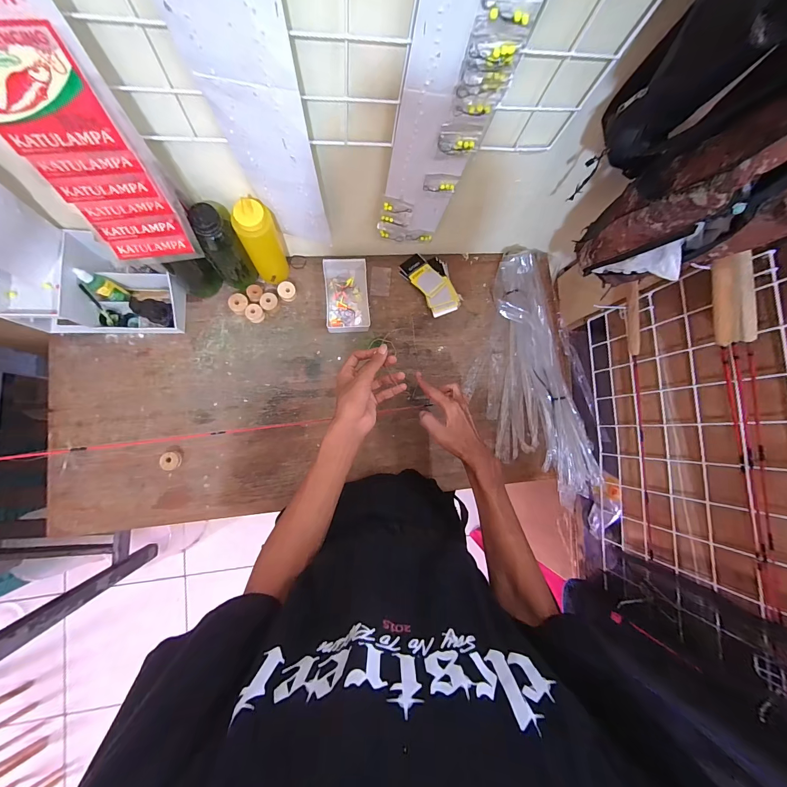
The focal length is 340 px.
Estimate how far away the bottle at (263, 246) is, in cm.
58.1
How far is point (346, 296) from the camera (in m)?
0.66
